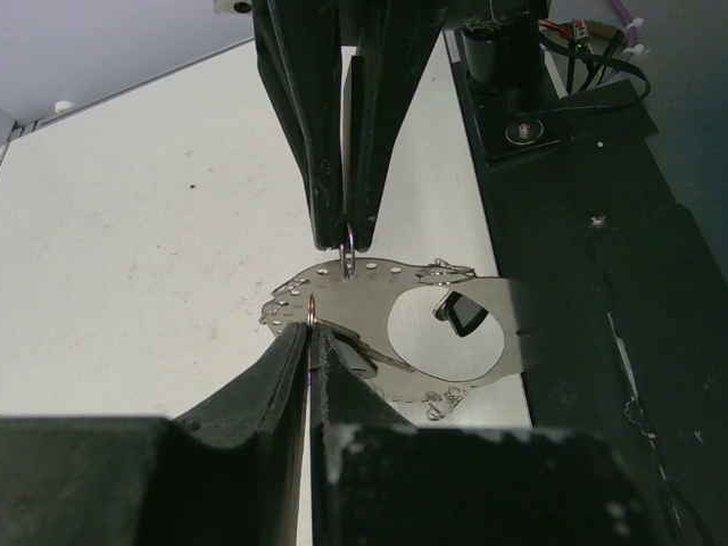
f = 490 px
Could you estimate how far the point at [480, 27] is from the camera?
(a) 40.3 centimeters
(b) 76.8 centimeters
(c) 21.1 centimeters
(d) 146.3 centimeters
a
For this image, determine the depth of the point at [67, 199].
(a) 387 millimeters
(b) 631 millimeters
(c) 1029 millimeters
b
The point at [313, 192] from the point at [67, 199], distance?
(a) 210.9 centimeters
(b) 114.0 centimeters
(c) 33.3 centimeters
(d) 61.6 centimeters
d
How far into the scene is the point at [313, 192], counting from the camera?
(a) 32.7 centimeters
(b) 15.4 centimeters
b
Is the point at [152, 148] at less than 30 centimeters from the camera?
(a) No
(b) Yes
a
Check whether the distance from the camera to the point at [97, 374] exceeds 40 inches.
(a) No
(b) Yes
a
